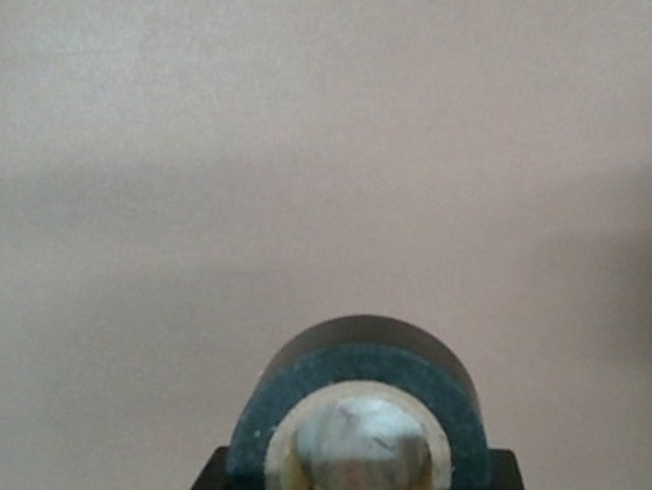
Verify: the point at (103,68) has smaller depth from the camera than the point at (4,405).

yes

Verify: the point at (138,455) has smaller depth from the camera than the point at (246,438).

no

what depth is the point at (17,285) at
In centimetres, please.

about 34.9 centimetres

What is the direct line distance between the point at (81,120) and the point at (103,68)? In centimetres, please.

about 2.5 centimetres

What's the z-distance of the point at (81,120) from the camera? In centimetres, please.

about 32.0 centimetres

